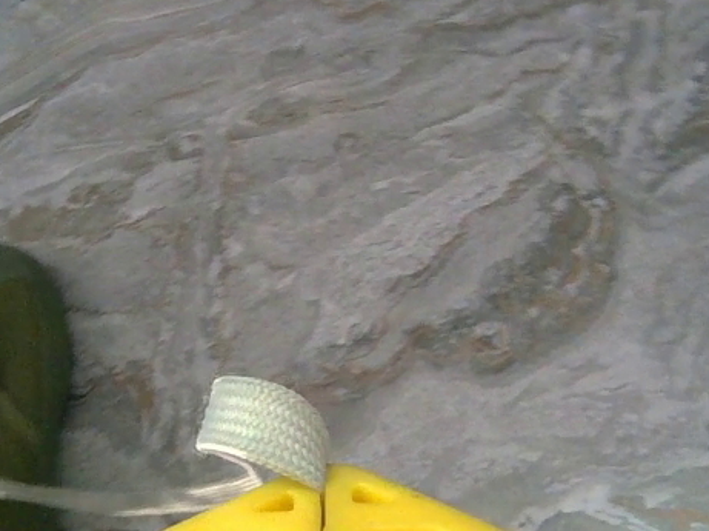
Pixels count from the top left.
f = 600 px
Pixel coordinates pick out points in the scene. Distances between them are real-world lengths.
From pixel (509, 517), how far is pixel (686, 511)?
6.8 cm

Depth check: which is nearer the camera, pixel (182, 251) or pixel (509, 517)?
pixel (509, 517)

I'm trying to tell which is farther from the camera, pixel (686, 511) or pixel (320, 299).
pixel (320, 299)

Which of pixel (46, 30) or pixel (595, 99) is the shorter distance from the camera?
pixel (595, 99)

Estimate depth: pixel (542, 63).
32.9 cm

